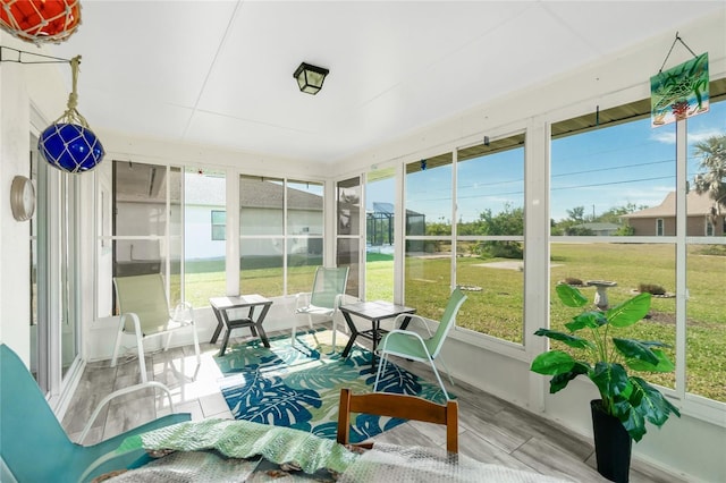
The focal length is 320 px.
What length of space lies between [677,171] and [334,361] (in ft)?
11.3

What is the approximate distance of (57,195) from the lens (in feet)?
8.96

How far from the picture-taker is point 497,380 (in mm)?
2996

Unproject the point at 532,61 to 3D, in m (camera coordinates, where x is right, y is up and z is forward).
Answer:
(1.24, 1.32, 2.31)

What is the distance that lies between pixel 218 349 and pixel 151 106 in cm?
291

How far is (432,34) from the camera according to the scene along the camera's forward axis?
1980 mm

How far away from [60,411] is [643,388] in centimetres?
415

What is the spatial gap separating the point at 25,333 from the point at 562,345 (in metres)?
4.10

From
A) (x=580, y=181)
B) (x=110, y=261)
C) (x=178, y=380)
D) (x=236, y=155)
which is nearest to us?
(x=580, y=181)

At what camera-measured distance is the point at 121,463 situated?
1240mm

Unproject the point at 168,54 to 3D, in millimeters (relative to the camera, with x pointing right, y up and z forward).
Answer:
(-1356, 1301, 2201)

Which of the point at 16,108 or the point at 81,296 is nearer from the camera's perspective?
the point at 16,108

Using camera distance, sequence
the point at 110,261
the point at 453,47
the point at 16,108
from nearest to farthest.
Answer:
the point at 16,108 → the point at 453,47 → the point at 110,261

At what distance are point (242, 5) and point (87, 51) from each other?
129 cm

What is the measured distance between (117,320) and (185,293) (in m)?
0.78

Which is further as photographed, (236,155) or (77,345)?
(236,155)

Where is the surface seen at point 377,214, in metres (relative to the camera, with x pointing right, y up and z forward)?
(0.21, 0.40, 4.70)

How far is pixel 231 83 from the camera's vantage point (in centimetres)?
262

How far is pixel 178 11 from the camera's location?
5.83 feet

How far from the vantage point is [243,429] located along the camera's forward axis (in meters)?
1.05

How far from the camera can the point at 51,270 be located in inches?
100

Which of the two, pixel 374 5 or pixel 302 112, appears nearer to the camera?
pixel 374 5

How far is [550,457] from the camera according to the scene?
2.10 metres
